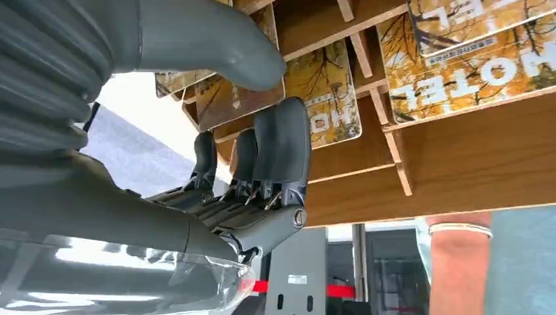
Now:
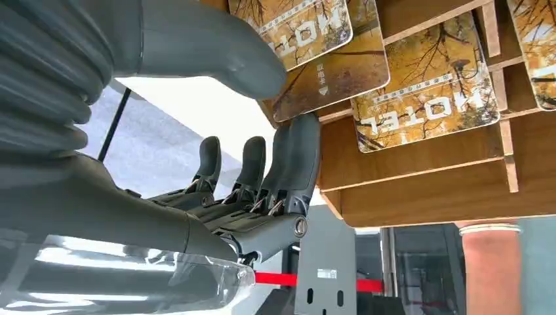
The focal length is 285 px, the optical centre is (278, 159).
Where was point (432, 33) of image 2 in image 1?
[318, 58]
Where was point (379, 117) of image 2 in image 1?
hidden
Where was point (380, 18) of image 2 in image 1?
[279, 41]
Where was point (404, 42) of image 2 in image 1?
[298, 64]
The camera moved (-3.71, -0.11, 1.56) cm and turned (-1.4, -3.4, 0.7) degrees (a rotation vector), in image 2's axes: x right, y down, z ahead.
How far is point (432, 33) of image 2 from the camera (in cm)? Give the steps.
Match in image 1: (318, 58)
Lens distortion: small
With the camera's turn undone = (318, 58) rotated by (1.4, 3.4, -0.7) degrees = (335, 48)
Parallax in x = 335 - 432 = -97 px
Pixels from centre = 335 - 278 = 57 px
Depth = (focal length * move right - pixels from centre * move ahead) / parallax = (285 * (-3.71) - 57 * 1.56) / (-97) = (-1057.35 - 88.92) / (-97) = -1146.27 / (-97) = 11.8 cm
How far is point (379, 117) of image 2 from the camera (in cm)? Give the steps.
Match in image 1: hidden, so can't triangulate
Depth ≈ 13.0 cm
